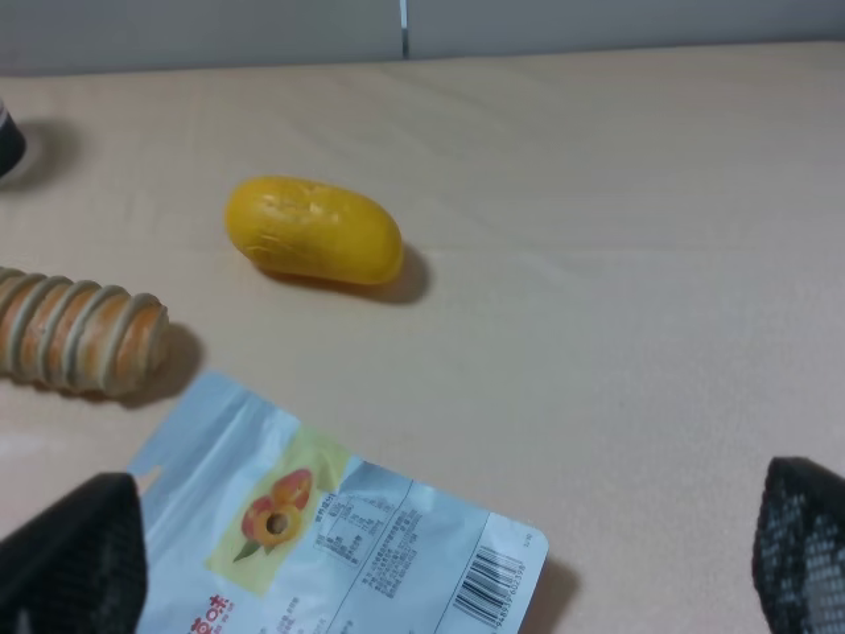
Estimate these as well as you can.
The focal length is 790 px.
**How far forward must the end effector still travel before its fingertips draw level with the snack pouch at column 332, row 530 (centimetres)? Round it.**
roughly 20 cm

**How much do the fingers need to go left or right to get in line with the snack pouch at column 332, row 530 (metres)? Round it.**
0.04 m to the left

